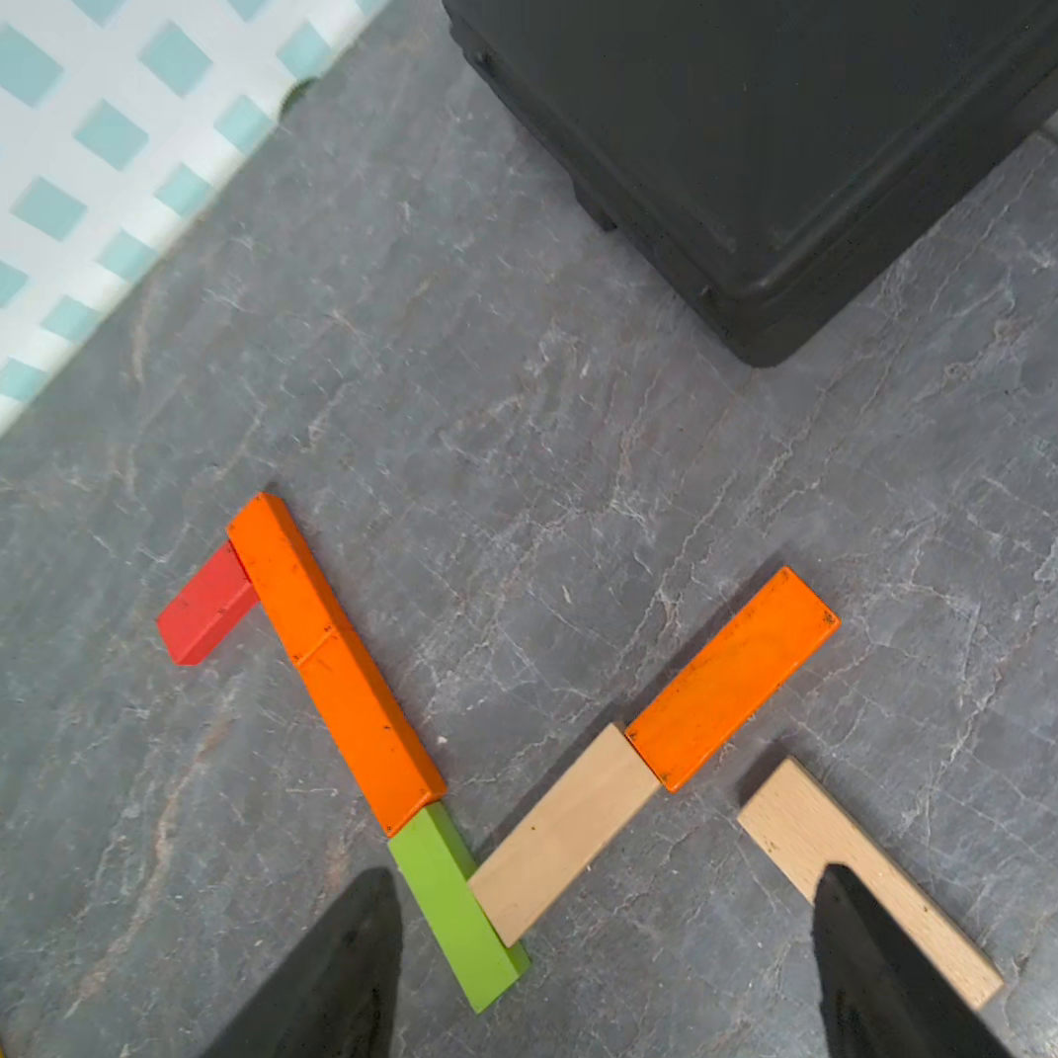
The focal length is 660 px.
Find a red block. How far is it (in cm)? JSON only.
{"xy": [204, 605], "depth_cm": 35.4}
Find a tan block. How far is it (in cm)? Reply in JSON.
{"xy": [564, 835], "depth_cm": 26.7}
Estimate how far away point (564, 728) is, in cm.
29.0
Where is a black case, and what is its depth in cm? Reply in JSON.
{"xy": [785, 122], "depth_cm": 23.6}
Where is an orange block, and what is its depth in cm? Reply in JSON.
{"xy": [734, 676], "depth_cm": 25.6}
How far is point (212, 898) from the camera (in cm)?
33.4
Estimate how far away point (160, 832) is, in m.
0.35
